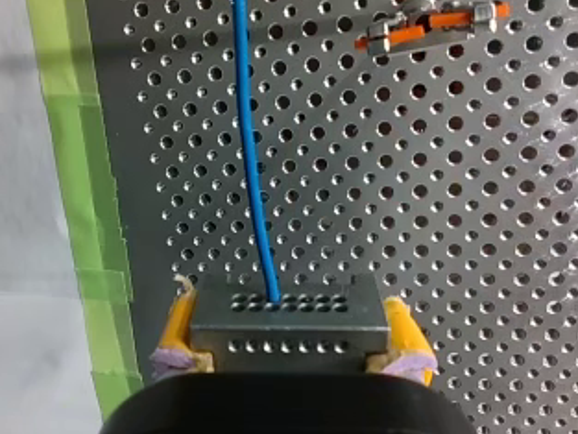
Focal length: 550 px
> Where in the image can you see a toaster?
There isn't a toaster in this view.
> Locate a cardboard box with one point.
The camera can't see the cardboard box from here.
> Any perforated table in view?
yes
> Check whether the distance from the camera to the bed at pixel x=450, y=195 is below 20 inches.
The camera can't see the bed from here.
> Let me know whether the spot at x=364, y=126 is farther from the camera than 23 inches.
no
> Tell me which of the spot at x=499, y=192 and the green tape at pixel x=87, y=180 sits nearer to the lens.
the spot at x=499, y=192
